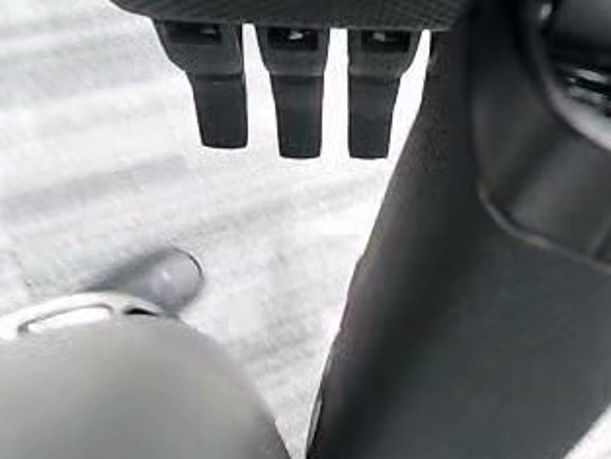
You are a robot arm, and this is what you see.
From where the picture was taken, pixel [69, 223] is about 55 cm away.
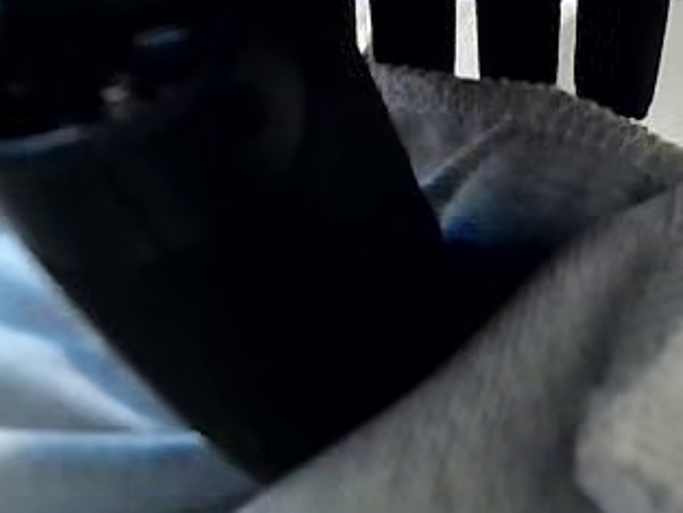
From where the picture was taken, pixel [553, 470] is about 8 cm away.
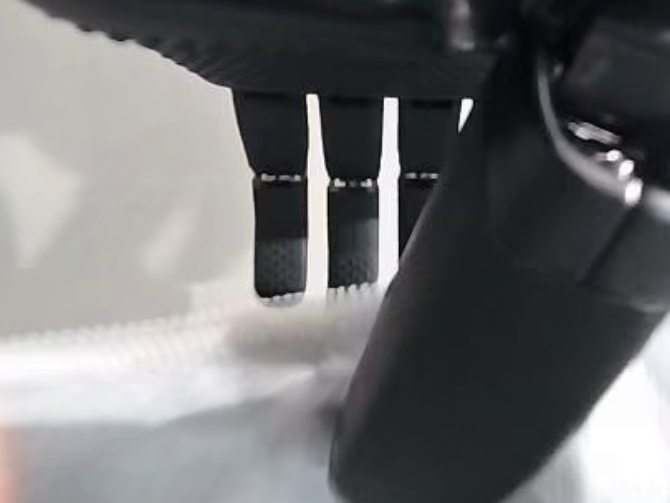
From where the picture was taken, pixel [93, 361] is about 12 cm away.
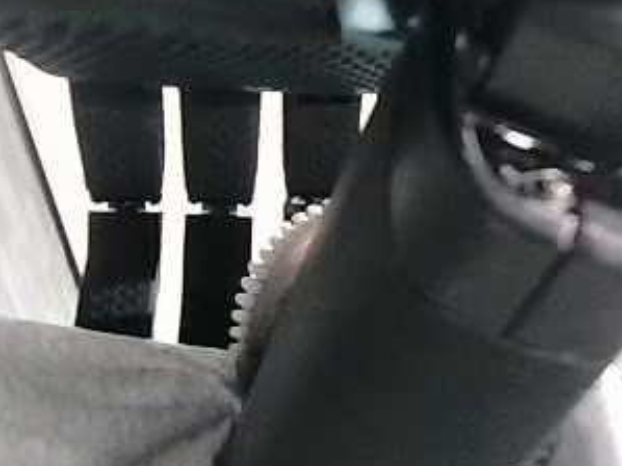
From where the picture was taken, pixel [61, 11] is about 6 cm away.
